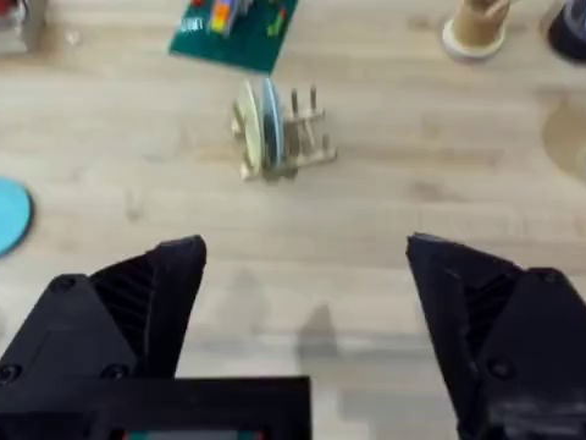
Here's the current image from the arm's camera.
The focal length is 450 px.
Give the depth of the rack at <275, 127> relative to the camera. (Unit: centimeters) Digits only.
49.7
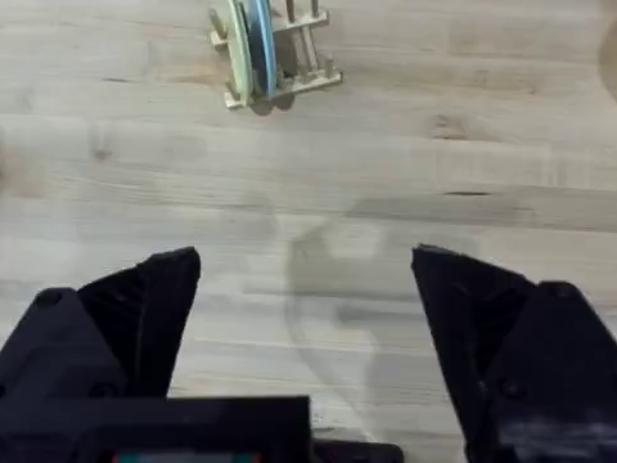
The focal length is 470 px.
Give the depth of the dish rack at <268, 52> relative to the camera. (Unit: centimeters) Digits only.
40.2
